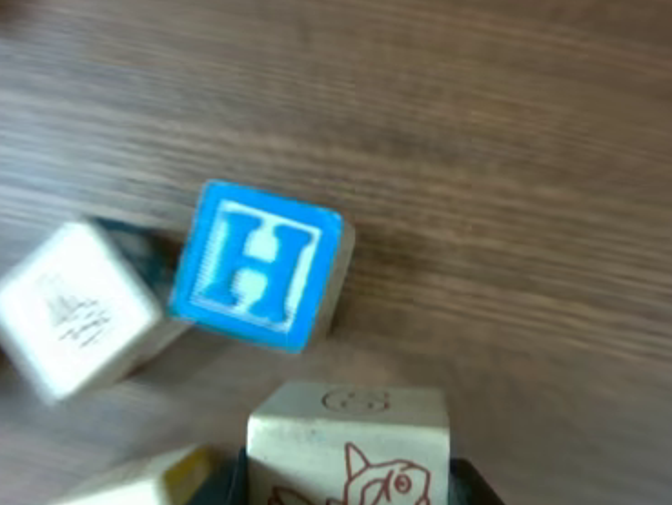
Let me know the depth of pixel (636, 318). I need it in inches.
Around 5.7 inches

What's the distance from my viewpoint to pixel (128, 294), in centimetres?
Around 13.0 centimetres

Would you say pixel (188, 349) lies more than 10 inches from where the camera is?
Nope

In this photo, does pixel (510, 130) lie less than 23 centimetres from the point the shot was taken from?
Yep

